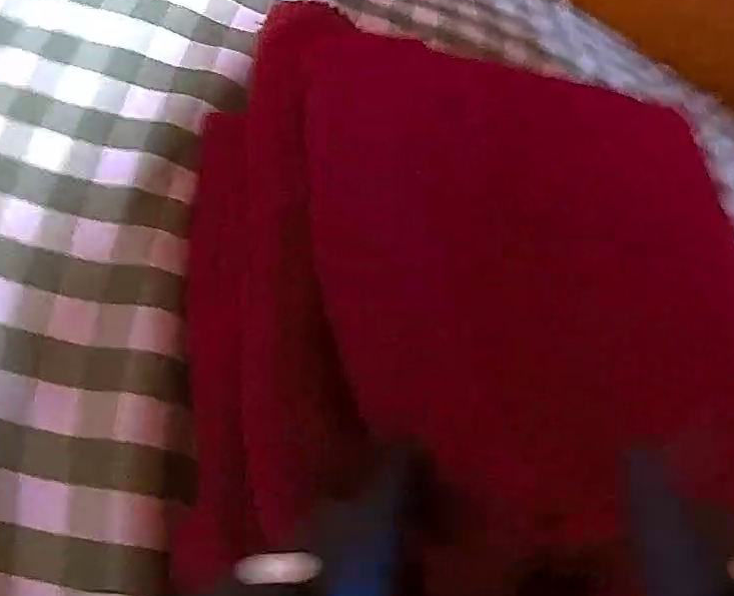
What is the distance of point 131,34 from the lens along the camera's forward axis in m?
0.223

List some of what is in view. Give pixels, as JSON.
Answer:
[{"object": "dark red cloth", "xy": [499, 274]}]

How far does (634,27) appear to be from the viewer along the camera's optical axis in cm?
47.4

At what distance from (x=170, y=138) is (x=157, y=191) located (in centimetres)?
2.3

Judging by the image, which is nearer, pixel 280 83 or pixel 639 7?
pixel 280 83

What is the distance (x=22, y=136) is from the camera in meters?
0.192

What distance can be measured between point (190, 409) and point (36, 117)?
12.0 centimetres

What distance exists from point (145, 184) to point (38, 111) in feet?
0.176

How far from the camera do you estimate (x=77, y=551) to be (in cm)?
14.7

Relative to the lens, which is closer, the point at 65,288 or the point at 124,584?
the point at 124,584

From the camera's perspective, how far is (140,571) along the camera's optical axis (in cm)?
15.1

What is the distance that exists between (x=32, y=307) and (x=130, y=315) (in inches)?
1.30

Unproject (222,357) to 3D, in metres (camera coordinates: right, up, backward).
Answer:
(-0.042, -0.017, -0.176)

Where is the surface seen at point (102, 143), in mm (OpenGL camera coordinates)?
(-98, 54, -204)

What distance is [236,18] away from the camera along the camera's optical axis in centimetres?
24.7

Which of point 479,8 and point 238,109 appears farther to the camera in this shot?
point 479,8

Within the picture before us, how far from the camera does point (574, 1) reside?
1.516 feet

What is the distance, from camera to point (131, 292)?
7.39 inches
